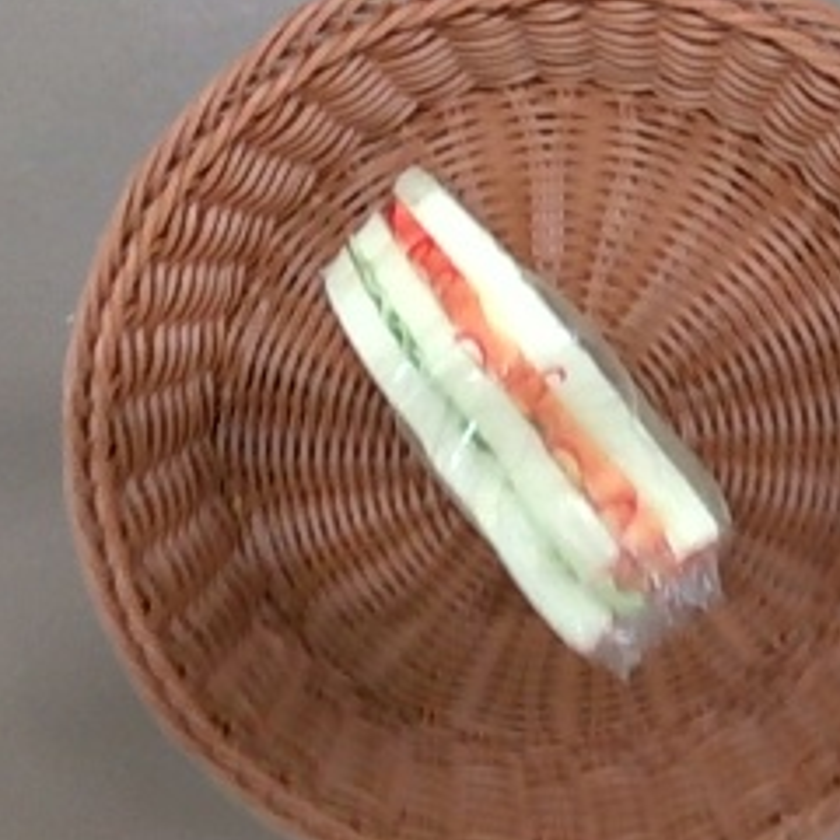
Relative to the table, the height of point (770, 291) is 1.7 centimetres.
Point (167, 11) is 0.0 centimetres above the table.
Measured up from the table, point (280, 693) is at 2.9 centimetres.
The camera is 44.0 centimetres above the table.
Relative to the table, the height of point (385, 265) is 4.7 centimetres.
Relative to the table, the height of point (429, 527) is 1.7 centimetres.
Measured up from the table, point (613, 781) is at 2.3 centimetres.
